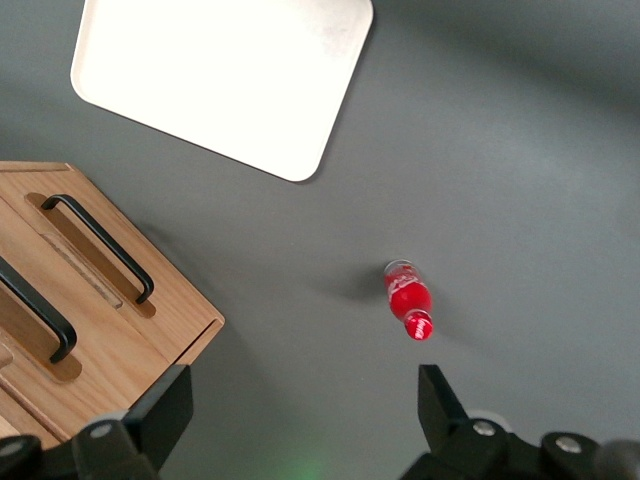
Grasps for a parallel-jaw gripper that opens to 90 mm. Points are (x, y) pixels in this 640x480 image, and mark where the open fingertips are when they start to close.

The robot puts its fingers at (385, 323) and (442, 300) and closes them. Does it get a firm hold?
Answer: Yes

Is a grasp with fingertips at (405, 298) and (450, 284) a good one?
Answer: No

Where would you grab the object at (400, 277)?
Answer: [[392, 319], [435, 304]]

